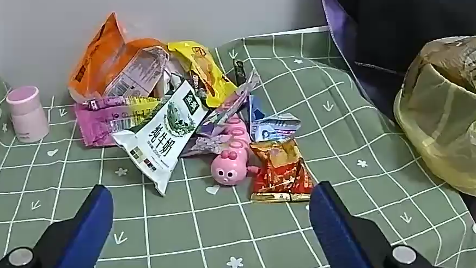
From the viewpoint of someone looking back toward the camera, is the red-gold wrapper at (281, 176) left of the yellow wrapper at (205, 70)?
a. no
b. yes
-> b
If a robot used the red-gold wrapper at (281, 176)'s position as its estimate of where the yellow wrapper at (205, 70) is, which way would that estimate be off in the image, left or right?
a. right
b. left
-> a
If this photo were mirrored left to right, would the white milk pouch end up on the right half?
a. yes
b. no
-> a
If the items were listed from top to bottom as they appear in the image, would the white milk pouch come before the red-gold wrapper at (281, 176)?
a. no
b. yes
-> b
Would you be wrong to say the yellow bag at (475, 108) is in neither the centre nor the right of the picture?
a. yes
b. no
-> a
